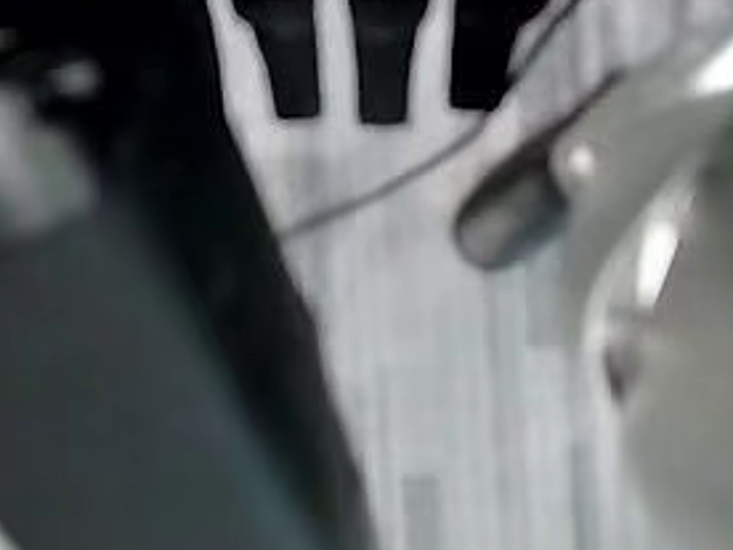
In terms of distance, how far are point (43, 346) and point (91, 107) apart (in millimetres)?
33

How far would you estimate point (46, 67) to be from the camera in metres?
0.066

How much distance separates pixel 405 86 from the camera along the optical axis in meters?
0.148

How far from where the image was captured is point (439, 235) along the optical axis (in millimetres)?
629

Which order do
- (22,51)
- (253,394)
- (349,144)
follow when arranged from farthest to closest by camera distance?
(349,144) → (253,394) → (22,51)

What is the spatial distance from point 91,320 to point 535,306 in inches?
22.69

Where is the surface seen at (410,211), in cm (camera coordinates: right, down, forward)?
(3.3, -5.1, 62.5)

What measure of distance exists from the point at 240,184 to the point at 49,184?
0.032 m

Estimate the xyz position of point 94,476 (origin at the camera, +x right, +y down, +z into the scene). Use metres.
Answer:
(-0.035, 0.025, 0.107)

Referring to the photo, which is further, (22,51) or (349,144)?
(349,144)

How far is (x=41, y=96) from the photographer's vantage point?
6.6 cm

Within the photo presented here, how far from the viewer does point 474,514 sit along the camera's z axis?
686 millimetres

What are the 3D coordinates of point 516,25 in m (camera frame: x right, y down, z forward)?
(0.024, -0.041, 0.126)

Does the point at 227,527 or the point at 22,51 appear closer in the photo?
the point at 22,51

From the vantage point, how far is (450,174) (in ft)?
2.018

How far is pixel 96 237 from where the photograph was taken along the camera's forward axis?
2.93 inches

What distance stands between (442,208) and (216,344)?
0.534 metres

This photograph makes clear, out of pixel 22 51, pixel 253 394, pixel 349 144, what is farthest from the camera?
pixel 349 144

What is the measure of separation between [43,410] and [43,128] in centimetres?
4.3

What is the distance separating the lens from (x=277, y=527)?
119 millimetres

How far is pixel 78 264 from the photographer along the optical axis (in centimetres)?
7.6

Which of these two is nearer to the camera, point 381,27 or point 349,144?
point 381,27
